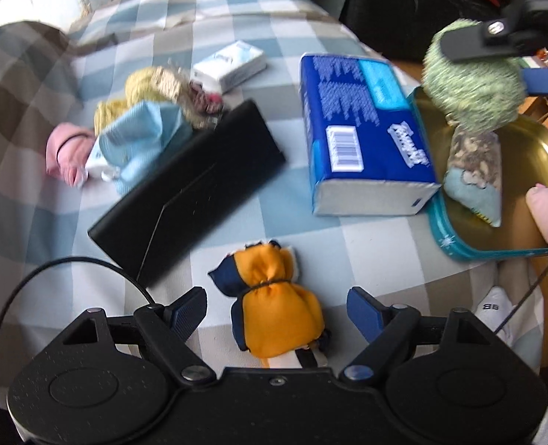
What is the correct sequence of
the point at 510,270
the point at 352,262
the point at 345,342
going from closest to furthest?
the point at 345,342
the point at 352,262
the point at 510,270

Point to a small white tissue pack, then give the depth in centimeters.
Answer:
(232,66), 28.1 centimeters

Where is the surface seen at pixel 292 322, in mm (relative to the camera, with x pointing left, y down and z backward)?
(-11, 58, -154)

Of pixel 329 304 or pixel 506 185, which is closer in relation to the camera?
pixel 329 304

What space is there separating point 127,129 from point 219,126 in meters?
0.070

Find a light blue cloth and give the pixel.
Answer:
(143, 138)

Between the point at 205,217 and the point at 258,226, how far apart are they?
4.4 cm

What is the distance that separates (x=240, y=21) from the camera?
0.360 m

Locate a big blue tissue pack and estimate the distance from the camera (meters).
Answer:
(361,134), 0.191 meters

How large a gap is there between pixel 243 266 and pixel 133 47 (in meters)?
0.398

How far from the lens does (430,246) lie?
220 mm

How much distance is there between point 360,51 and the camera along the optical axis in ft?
1.128

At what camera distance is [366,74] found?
0.225m

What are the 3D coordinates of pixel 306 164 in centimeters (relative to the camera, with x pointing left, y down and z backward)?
(-3.0, -5.4, -25.3)

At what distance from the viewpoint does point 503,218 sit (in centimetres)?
22.9

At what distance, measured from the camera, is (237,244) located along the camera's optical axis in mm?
222

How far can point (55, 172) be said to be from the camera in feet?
0.786

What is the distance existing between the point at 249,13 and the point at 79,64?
30.7 cm

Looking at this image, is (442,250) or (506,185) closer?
(442,250)

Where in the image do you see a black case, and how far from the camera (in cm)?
(198, 193), 20.6 cm

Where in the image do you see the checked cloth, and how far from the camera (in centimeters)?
(369, 245), 22.0 centimeters

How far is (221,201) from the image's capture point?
22.0 cm
